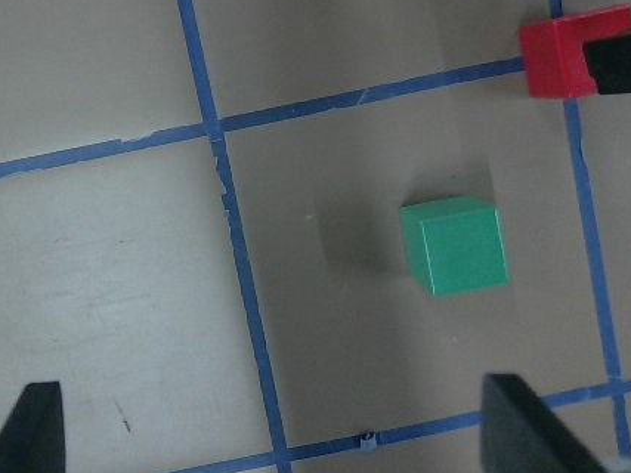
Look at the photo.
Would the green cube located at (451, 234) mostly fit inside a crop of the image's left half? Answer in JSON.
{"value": "no"}
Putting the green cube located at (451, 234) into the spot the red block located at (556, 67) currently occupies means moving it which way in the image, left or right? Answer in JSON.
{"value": "right"}
